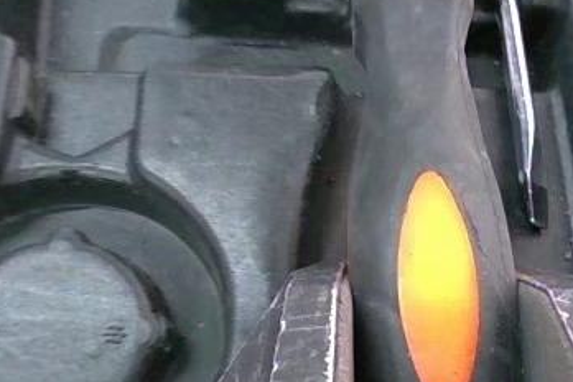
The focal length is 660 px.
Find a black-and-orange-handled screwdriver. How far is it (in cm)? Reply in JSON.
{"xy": [430, 252], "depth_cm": 8.4}
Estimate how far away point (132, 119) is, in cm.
11.8
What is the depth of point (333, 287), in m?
0.085
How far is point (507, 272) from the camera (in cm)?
8.8
